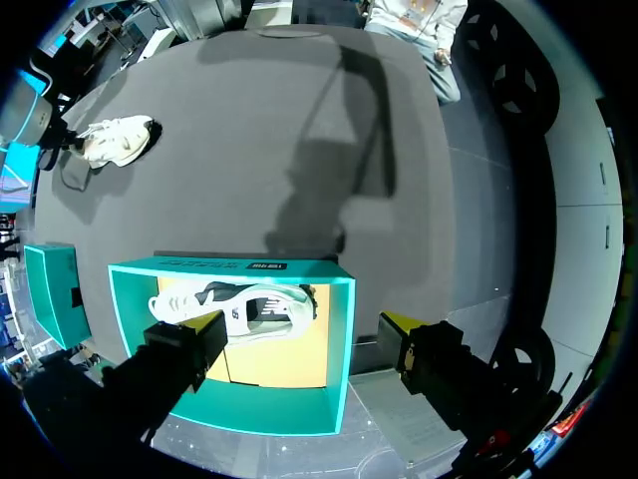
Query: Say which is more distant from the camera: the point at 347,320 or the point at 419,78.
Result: The point at 419,78.
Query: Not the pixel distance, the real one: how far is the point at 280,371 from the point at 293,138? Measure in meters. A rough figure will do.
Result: 0.46 m.
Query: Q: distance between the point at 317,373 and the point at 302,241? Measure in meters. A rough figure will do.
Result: 0.28 m.
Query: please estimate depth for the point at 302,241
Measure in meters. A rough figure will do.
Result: 0.37 m.
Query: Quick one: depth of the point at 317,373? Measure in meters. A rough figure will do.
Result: 0.38 m.
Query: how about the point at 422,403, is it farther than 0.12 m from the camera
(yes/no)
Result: Yes.
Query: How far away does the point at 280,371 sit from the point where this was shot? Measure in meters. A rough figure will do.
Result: 0.37 m.
